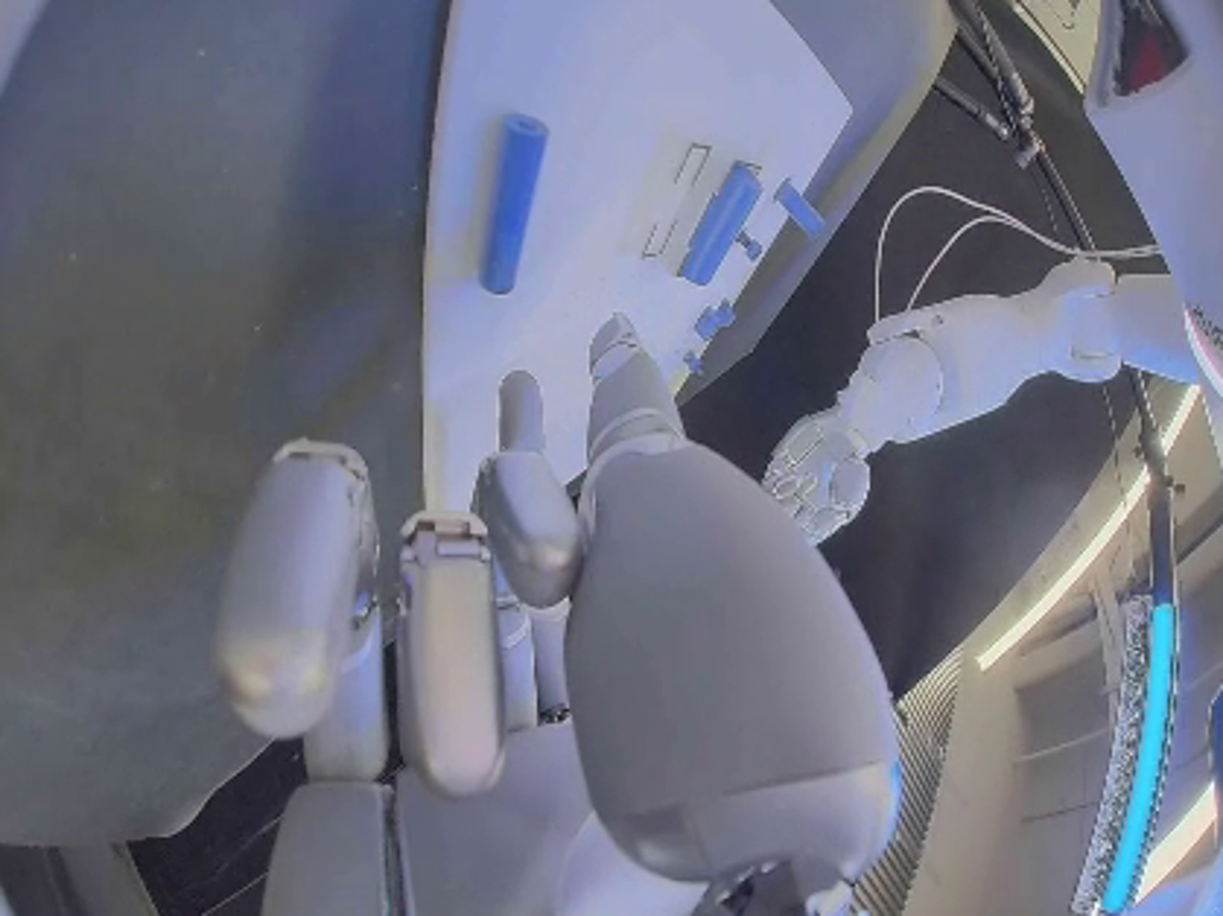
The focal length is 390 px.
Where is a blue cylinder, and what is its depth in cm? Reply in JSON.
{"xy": [523, 138], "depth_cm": 9.2}
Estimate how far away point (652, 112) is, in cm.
13.0
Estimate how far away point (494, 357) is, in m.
0.178
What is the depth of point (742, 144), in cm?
18.7
